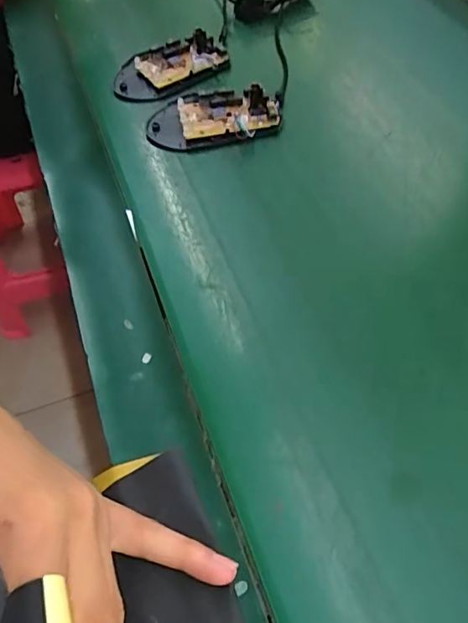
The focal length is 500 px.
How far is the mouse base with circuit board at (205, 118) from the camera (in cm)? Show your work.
Opposite edges: (145, 131), (282, 107)
Actual size ≈ 11.6 cm
Size in pixels = √((282 − 145)² + (131 − 107)²) = 139 px
Distance from the camera = focal length × actual size ÷ size in pixels = 500 × 11.6 ÷ 139 = 41.7 cm
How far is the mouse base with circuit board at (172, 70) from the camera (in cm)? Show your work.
Opposite edges: (113, 92), (224, 46)
Actual size ≈ 11.2 cm
Size in pixels = √((224 − 113)² + (92 − 46)²) = 120 px
Distance from the camera = focal length × actual size ÷ size in pixels = 500 × 11.2 ÷ 120 = 46.7 cm
